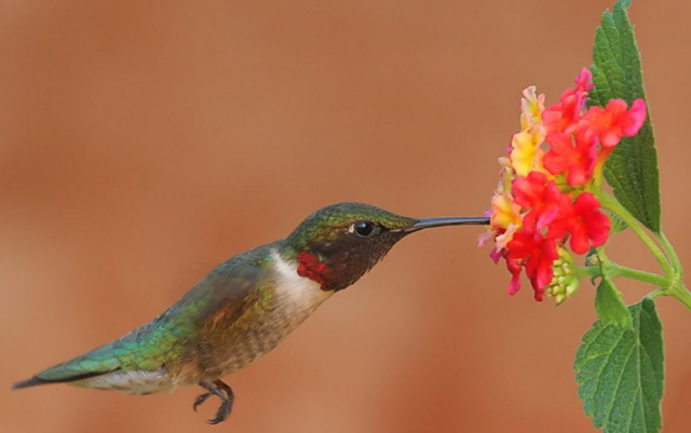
What size is the lantana flower cluster along its longest edge? No need to be exact. Write numbers in words.
Thirty-seven millimetres
What size is the hummingbird along its longest edge? No need to be exact. Write numbers in words.
Ninety-six millimetres
From this vantage point, how far off is the hummingbird? No need to be exact. Write numbers in words.
Two hundred fifty millimetres
Find the true width of the hummingbird. No need to be exact. Write numbers in words.
Eighteen millimetres
